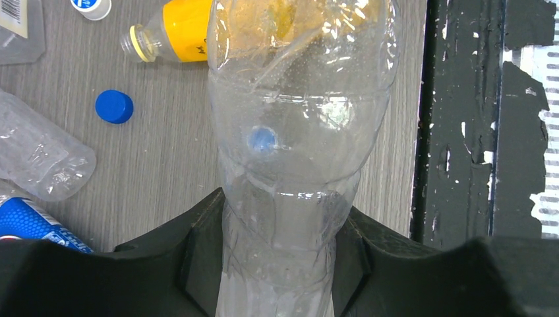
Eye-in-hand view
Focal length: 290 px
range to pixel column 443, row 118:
26.1 centimetres
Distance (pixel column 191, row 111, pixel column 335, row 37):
22.0 centimetres
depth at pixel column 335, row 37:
7.0 centimetres
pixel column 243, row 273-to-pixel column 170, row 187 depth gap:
15.6 centimetres
